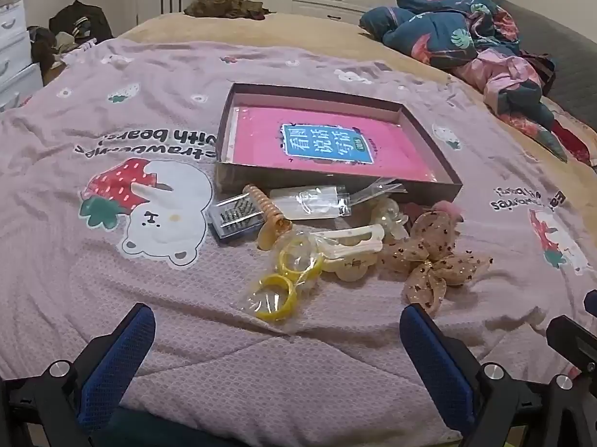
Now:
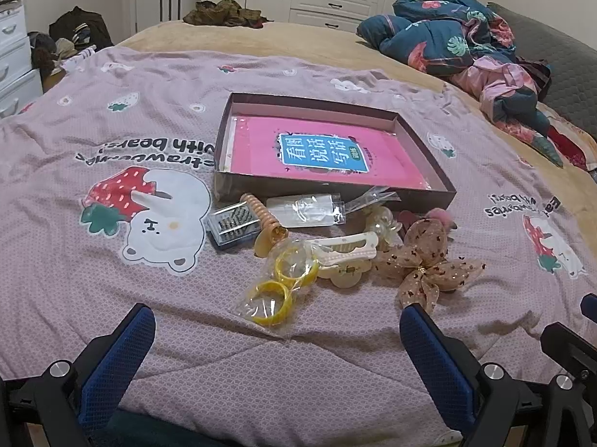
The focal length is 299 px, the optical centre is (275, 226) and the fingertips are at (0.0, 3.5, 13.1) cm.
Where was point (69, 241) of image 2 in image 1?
[68, 235]
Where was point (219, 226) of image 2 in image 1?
[221, 218]
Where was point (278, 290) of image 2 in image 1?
[282, 284]
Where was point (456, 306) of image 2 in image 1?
[463, 301]
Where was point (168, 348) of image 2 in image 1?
[169, 344]
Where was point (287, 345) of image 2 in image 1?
[291, 340]
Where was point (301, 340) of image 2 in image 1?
[306, 336]
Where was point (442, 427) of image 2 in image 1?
[444, 427]
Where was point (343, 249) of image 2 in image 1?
[349, 241]
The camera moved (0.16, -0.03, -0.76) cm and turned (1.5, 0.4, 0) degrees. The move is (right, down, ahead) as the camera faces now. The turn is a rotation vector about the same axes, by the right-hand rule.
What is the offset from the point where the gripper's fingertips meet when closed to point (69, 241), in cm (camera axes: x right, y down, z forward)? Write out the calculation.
Same point in image 1: (68, 235)
Lens distortion: too large to triangulate
Estimated depth: about 25.2 cm
Right of the camera: about -21.0 cm
Down from the camera: about 1.6 cm
Offset = (right, down, depth) - fingertips = (-21.0, 1.6, 25.2) - (0.0, 3.5, 13.1) = (-21.0, -1.9, 12.1) cm
Between the fingers? no
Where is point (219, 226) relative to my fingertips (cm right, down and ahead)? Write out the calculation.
Same point in image 1: (221, 218)
Lens distortion: small
Without the rotation = (221, 218) rotated by (-1.5, -0.4, 0) degrees = (219, 226)
Shift in x = 219 - 219 = 0 px, too small to triangulate
Estimated depth: about 27.2 cm
Right of the camera = (x - centre x) * depth / focal length = (219 - 275) * 27.2 / 299 = -5.1 cm
Down from the camera = (y - centre y) * depth / focal length = (226 - 226) * 27.2 / 299 = 0.0 cm
Offset = (right, down, depth) - fingertips = (-5.1, 0.0, 27.2) - (0.0, 3.5, 13.1) = (-5.1, -3.5, 14.1) cm
Between the fingers? no
